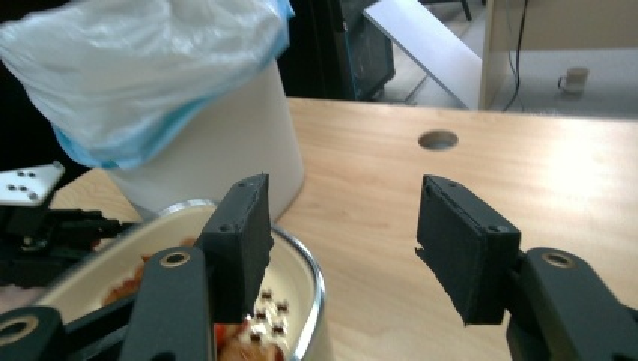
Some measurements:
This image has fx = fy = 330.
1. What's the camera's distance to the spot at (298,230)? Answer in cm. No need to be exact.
35 cm
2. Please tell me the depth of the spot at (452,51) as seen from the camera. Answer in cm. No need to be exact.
177 cm
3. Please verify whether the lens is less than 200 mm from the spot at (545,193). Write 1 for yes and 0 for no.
0
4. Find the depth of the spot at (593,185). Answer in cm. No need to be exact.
30 cm
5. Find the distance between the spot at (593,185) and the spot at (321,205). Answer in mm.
264 mm
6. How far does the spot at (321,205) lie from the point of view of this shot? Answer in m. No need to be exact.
0.37 m
